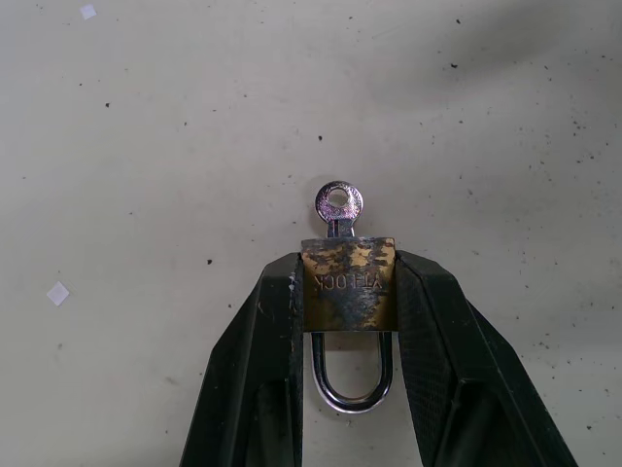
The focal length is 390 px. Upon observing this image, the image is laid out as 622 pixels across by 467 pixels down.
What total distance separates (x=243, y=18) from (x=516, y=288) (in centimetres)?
12.3

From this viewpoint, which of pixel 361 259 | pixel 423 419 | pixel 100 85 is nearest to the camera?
pixel 423 419

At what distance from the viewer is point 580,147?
11.5 centimetres

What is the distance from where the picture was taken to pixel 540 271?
10.6 centimetres

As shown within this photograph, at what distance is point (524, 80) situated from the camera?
4.80 inches

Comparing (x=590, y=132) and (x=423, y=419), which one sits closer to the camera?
(x=423, y=419)

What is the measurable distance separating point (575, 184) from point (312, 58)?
91mm

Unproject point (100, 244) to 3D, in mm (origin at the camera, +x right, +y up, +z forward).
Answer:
(-64, -3, 116)

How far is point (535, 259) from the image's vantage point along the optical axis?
107 millimetres

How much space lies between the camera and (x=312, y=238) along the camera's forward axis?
0.10 metres

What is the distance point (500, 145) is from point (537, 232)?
2.9 centimetres

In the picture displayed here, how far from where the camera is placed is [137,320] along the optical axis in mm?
110

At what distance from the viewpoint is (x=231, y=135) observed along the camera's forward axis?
0.399ft

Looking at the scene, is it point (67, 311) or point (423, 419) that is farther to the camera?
point (67, 311)

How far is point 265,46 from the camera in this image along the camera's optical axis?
5.10 inches

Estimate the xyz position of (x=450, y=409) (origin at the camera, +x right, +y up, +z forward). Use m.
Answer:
(0.023, -0.029, 0.063)

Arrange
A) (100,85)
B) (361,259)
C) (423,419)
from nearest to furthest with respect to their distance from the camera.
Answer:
(423,419) → (361,259) → (100,85)

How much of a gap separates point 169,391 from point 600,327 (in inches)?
4.63

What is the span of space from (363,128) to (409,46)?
35mm

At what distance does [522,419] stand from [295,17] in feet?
0.43

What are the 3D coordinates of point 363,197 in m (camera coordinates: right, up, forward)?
(0.015, 0.011, 0.112)

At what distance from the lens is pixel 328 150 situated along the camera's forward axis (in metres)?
0.12

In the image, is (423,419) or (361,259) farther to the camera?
(361,259)
